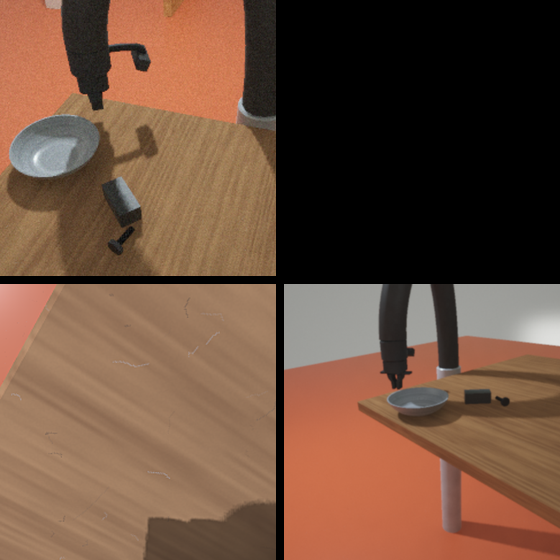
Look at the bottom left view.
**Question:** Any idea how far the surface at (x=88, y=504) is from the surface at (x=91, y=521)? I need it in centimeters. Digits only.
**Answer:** 0.8

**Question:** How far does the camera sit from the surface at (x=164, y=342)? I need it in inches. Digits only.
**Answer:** 4.1

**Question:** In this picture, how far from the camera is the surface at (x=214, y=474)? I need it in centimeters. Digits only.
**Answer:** 12.4

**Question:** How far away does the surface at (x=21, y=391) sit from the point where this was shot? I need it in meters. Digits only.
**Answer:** 0.102

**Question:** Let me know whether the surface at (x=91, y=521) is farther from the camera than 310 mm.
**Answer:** no

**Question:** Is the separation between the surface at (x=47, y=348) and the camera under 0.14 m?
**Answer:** yes

